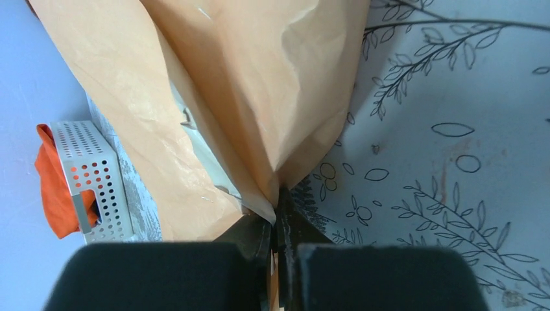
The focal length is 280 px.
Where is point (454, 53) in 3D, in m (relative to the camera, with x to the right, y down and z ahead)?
(0.051, -0.030, 0.080)

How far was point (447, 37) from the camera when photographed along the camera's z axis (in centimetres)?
8.0

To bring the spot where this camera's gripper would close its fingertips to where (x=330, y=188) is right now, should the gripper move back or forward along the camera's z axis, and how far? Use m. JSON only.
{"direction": "back", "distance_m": 0.020}

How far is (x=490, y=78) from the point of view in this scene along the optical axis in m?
0.075

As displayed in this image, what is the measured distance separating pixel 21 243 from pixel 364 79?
89.9 centimetres

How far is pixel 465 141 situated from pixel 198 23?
10.9 cm

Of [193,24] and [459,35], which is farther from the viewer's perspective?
[193,24]

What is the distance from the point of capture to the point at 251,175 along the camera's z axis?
11.9 centimetres

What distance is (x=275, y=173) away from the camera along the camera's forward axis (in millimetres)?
116

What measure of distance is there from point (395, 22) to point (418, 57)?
0.014 m

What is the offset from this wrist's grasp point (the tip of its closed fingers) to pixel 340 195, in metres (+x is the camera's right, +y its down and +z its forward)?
(0.029, -0.002, -0.024)

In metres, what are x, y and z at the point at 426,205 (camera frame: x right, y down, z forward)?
(0.051, 0.016, 0.096)

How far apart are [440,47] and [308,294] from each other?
83 millimetres

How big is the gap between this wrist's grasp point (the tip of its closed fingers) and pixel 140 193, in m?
0.363

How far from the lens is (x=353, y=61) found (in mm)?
99

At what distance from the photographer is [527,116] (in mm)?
71

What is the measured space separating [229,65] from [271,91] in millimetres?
23

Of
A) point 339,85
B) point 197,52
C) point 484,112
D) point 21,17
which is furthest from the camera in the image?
point 21,17

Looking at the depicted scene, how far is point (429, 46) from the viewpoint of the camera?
3.32 inches

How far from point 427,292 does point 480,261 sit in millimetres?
77

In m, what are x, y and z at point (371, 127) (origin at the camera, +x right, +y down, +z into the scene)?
(0.035, -0.012, 0.106)

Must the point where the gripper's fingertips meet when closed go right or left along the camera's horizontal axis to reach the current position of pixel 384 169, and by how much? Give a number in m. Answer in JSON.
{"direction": "right", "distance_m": 0.041}

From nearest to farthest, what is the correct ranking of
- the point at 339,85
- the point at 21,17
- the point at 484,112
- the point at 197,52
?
the point at 484,112 < the point at 339,85 < the point at 197,52 < the point at 21,17

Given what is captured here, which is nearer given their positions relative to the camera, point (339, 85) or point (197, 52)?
point (339, 85)

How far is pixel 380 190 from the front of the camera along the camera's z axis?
4.29 inches

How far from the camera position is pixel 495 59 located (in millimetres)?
73
